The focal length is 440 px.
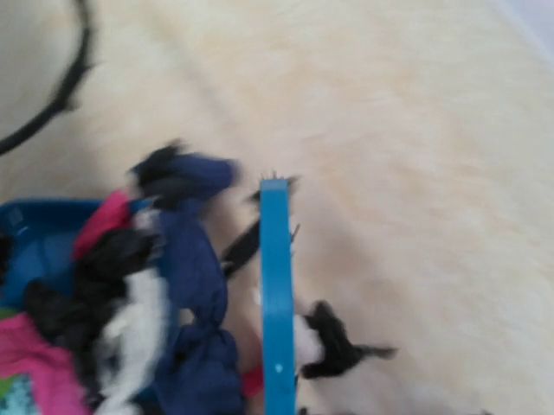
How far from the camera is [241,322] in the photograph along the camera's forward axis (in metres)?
0.244

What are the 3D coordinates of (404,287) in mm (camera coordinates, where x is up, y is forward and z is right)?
(-52, 278, 86)

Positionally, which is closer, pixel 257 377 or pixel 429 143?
pixel 257 377

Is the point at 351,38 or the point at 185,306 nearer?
the point at 185,306

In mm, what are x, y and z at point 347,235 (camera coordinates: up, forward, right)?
(-18, 283, 48)

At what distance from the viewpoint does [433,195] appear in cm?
31.4

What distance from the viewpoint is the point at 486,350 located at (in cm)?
27.3

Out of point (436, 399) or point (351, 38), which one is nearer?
point (436, 399)

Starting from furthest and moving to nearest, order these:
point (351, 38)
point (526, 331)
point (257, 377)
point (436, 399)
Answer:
1. point (351, 38)
2. point (526, 331)
3. point (436, 399)
4. point (257, 377)

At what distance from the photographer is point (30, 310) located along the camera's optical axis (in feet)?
0.632

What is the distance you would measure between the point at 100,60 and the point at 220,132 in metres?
0.102

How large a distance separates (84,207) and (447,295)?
235mm

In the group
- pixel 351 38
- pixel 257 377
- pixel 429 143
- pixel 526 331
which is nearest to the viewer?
pixel 257 377

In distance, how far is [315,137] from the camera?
1.014 feet

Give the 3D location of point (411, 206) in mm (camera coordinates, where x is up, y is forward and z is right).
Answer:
(1, 305, 98)

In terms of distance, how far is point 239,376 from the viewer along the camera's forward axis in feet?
0.717

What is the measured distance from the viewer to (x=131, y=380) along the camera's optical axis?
0.618ft

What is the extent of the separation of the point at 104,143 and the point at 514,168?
32.4 cm

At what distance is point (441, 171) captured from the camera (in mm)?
325

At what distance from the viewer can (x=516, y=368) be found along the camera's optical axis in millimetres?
272

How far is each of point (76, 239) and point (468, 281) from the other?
0.255 metres

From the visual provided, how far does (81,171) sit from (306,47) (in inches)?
7.85

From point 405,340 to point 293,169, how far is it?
0.433 ft
